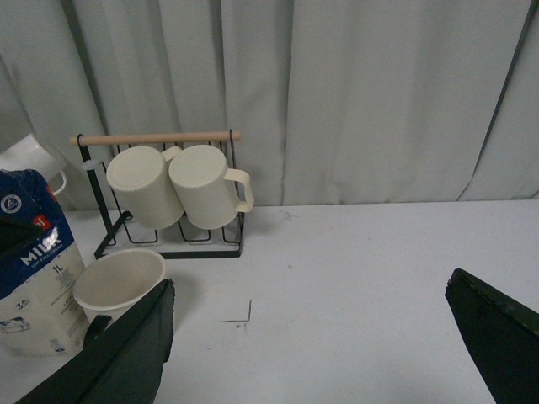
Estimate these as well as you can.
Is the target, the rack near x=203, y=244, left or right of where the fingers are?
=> left
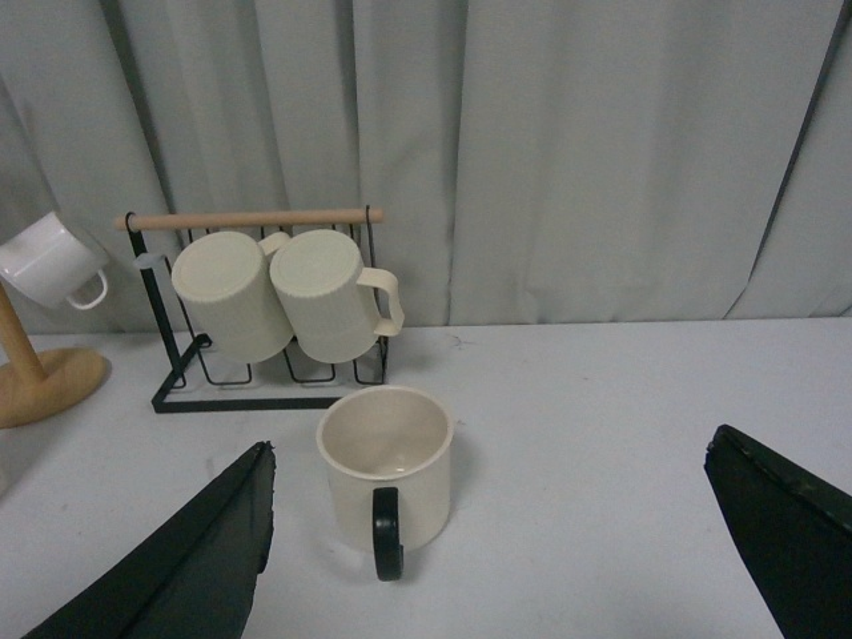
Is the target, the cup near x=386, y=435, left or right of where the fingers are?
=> left
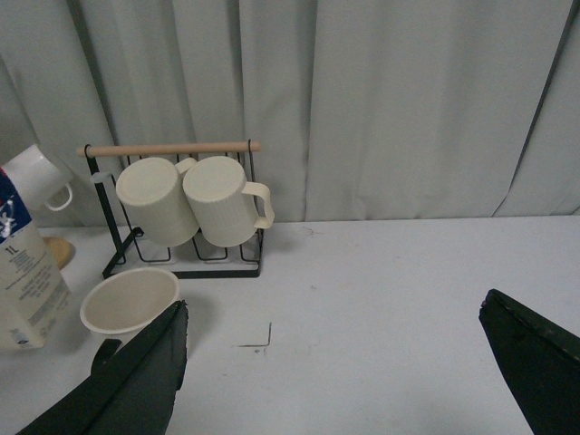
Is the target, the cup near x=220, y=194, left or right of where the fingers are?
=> left
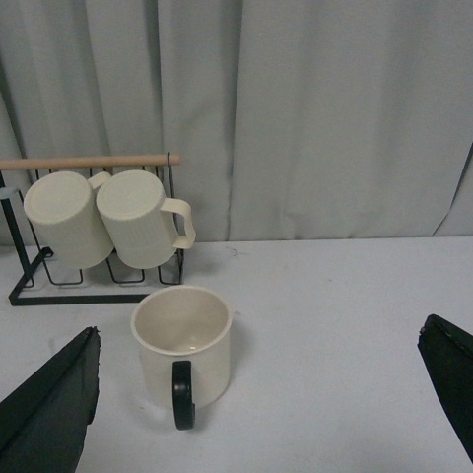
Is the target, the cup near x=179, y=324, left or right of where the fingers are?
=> left
